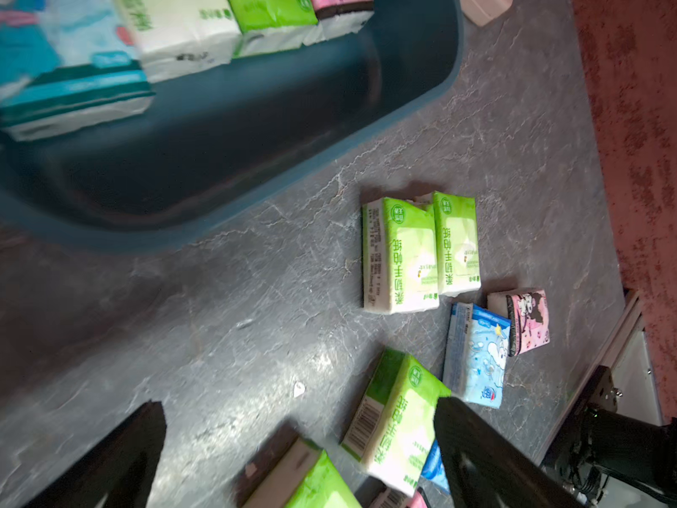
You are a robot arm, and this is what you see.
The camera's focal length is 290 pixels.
(1) Can you tell me the distance from the gripper's fingers to the green packet at column 389, row 436?
1. 11.6 centimeters
2. 2.6 centimeters
3. 5.4 centimeters
4. 24.6 centimeters
Solution: 1. 11.6 centimeters
(2) Is the box at column 401, row 277 on the gripper's right or left side?
1. right
2. left
Solution: 1. right
(3) The box at column 401, row 277: how far in front of the fingers, along the direction the hand points?
1. 2.8 centimeters
2. 9.8 centimeters
3. 1.5 centimeters
4. 5.2 centimeters
Solution: 2. 9.8 centimeters
